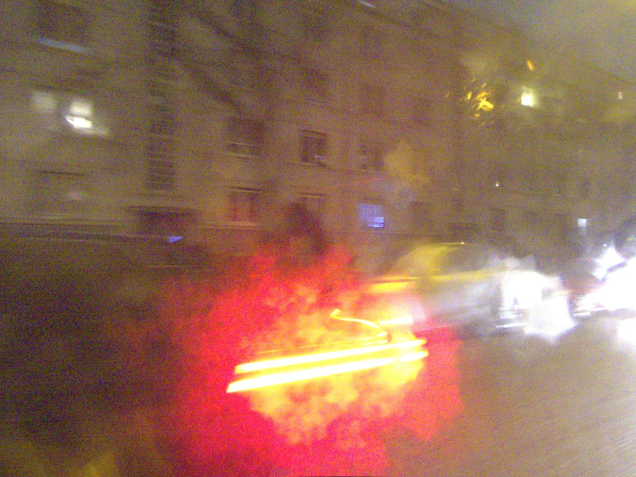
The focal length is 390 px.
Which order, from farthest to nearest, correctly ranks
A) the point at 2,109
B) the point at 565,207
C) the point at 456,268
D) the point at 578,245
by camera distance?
1. the point at 565,207
2. the point at 578,245
3. the point at 2,109
4. the point at 456,268

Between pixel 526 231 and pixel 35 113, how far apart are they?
28.5 metres

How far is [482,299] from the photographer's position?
20.9ft

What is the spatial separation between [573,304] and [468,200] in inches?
706

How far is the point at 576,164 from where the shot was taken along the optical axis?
1203 inches

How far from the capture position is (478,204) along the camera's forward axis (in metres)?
25.2

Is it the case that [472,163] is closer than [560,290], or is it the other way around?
[560,290]

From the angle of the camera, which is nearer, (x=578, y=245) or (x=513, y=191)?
(x=578, y=245)

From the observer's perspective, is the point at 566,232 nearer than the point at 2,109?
No

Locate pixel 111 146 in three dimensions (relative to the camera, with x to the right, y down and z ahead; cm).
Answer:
(-799, -342, 1579)

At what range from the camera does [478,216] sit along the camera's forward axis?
82.8ft

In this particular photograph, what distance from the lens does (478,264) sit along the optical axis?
21.5ft

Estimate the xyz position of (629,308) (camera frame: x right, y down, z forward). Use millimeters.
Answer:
(7274, 1576, 8680)

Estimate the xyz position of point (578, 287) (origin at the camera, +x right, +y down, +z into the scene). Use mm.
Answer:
(5670, 1037, 8168)

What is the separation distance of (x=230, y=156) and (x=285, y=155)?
105 inches

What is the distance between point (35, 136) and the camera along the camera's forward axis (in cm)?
1474

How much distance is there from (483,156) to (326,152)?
11901mm

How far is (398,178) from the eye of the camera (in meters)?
22.2

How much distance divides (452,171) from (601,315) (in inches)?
713

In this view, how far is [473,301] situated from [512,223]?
923 inches

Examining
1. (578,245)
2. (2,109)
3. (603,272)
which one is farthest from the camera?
(578,245)

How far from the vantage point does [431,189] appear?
2334 centimetres

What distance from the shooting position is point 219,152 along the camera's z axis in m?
17.6
